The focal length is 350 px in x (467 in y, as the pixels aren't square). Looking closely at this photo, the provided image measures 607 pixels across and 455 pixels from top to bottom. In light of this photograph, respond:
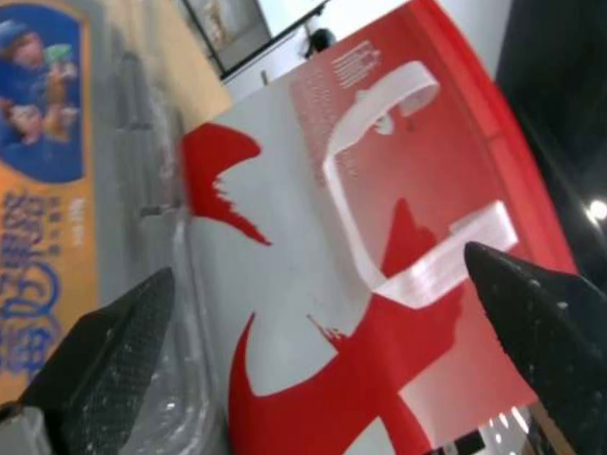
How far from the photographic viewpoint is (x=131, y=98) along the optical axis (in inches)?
13.15

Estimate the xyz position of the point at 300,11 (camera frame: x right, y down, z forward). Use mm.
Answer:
(-29, -1327, 2884)

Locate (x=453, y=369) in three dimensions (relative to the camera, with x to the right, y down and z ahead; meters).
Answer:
(0.110, 0.079, 0.261)

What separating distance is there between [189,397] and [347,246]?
0.501 ft

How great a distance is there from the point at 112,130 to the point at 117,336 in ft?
0.808

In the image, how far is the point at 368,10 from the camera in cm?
304.8

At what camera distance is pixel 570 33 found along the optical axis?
126.75 inches

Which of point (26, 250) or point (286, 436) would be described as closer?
point (26, 250)

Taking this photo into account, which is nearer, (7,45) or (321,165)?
(7,45)

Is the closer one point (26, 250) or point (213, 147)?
point (26, 250)

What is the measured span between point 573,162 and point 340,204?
4286 mm

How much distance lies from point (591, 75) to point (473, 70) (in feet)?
12.555

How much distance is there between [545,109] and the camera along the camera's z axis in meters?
3.758

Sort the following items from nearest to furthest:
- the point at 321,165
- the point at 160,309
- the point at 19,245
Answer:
the point at 160,309 → the point at 19,245 → the point at 321,165

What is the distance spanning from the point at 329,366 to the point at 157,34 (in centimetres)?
39.3

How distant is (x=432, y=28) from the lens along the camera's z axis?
31.0cm

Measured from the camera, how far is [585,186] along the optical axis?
349.3 cm

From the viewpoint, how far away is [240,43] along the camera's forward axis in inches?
126.01

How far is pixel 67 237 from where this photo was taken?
0.656 feet

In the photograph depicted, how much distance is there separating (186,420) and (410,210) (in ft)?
0.676

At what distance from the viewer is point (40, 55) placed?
22.9cm

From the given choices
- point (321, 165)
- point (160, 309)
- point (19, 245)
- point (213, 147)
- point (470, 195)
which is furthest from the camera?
point (213, 147)

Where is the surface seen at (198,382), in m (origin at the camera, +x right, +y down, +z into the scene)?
(-0.087, 0.096, 0.283)
